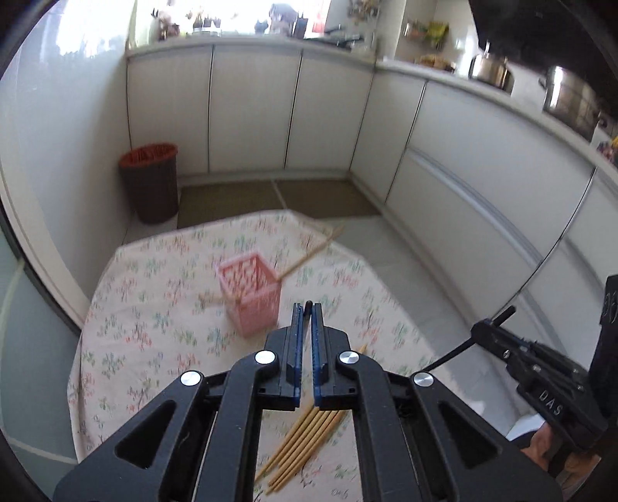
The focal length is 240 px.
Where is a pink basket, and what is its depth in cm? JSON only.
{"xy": [251, 295], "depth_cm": 29.6}
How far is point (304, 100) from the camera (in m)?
0.987
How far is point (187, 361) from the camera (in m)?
0.301
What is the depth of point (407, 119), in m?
0.857
